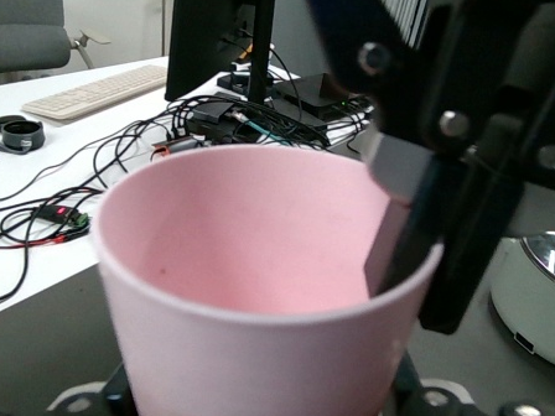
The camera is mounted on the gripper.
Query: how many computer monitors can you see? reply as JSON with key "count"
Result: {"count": 1}
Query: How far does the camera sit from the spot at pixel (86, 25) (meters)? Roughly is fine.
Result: 2.33
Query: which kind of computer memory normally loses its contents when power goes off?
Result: RAM
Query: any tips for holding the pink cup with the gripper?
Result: Grip the wall gently near the rim and keep it upright so it doesn't deform or slip.
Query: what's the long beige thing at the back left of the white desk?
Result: a computer keyboard
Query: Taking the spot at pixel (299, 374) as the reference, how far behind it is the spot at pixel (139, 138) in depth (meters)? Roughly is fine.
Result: 0.97
